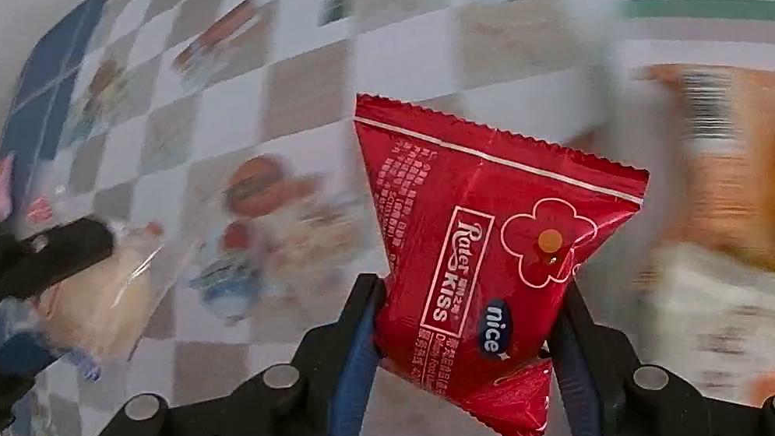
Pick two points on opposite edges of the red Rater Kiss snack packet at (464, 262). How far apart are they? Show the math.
Physical size ≈ 6.2 cm
Endpoints: (425, 389), (505, 130)
Apparent size = √((505 − 425)² + (389 − 130)²) = 271 px
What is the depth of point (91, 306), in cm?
12.9
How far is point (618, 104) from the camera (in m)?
0.221
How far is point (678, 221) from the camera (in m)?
0.165
